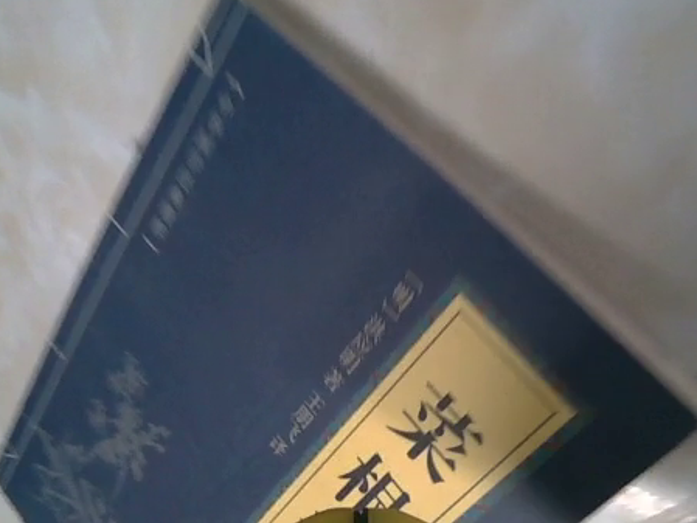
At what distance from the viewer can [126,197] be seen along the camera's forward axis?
0.558ft

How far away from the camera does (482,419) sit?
0.122m

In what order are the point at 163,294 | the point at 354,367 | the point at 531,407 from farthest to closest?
the point at 163,294 → the point at 354,367 → the point at 531,407

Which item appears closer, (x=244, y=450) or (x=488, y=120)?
(x=488, y=120)

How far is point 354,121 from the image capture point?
0.134 m

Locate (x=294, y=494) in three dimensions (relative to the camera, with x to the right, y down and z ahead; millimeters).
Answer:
(-14, 58, 149)

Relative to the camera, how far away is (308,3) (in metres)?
0.139

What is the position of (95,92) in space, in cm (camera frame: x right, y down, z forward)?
(-7.1, -4.7, 17.6)

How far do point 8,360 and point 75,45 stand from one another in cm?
11.1

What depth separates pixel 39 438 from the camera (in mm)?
207

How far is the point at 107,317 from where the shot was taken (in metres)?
0.181

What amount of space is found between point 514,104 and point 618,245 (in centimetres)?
3.3

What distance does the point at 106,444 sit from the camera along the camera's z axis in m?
0.189

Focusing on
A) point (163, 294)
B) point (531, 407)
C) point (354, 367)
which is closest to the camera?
point (531, 407)

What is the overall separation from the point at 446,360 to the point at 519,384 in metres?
0.016

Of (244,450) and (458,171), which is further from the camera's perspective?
(244,450)

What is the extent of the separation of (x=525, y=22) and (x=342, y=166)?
4.6 centimetres

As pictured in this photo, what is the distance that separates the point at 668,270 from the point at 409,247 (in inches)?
1.96

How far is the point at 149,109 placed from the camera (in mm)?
167

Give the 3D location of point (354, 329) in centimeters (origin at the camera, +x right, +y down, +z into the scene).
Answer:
(0.1, 1.6, 13.9)

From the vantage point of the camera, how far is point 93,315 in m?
0.184

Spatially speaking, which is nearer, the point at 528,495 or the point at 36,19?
the point at 528,495

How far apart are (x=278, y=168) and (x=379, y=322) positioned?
0.141 feet
